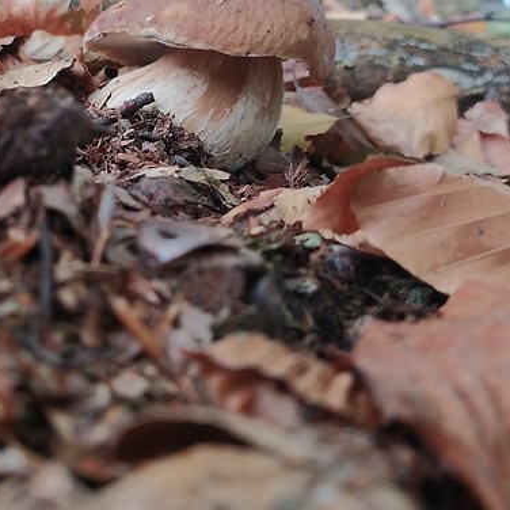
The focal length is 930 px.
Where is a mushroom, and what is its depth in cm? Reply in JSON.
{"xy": [213, 56], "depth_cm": 33.7}
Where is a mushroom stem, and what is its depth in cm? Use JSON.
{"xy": [209, 99], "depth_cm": 33.5}
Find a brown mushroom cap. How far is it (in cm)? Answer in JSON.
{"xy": [219, 21], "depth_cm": 30.8}
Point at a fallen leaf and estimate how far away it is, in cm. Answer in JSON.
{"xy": [278, 368], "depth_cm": 18.4}
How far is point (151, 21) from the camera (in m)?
0.318
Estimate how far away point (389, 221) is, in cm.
25.4
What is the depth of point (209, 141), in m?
0.332
